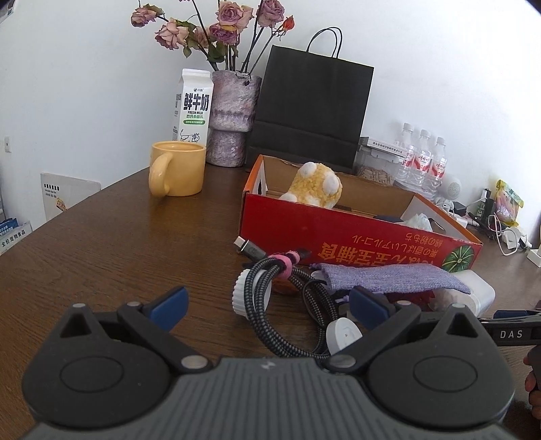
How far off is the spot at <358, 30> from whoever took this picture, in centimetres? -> 52.7 centimetres.
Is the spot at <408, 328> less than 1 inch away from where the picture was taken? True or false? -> False.
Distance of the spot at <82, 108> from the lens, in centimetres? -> 66.9 centimetres.
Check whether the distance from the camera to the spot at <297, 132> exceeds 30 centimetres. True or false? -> True.
